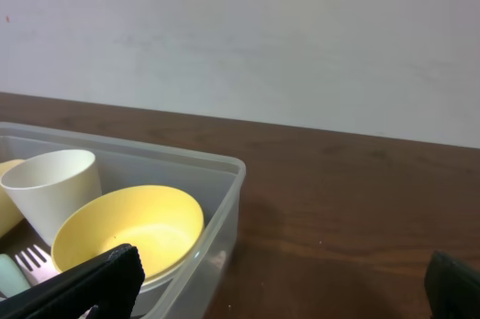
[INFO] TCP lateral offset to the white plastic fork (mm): left: 229
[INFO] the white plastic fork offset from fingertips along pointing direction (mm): 141
